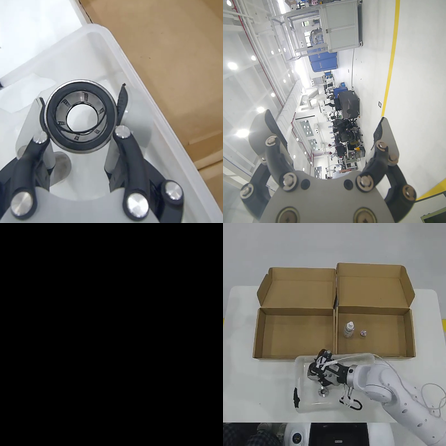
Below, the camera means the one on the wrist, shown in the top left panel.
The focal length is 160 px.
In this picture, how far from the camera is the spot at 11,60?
0.254 m
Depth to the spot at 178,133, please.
0.199 m
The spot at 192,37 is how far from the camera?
0.214 m
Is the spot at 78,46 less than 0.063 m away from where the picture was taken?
no
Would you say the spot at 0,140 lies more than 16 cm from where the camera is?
yes
